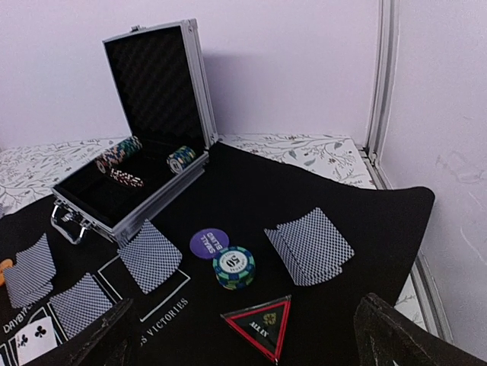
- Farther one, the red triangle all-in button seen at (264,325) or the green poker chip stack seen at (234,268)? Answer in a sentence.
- Measured from the camera, the farther of the red triangle all-in button seen at (264,325) and the green poker chip stack seen at (234,268) is the green poker chip stack.
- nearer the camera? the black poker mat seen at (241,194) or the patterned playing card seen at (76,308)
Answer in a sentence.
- Out of the black poker mat seen at (241,194) and the patterned playing card seen at (76,308), closest to the camera is the patterned playing card.
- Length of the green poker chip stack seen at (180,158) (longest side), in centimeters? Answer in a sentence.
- Based on the photo, the length of the green poker chip stack seen at (180,158) is estimated at 4.5 cm.
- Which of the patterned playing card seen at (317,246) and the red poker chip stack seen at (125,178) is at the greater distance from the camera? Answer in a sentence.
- Between the patterned playing card seen at (317,246) and the red poker chip stack seen at (125,178), the object deeper in the scene is the red poker chip stack.
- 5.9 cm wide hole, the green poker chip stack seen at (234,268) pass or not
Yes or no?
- Yes
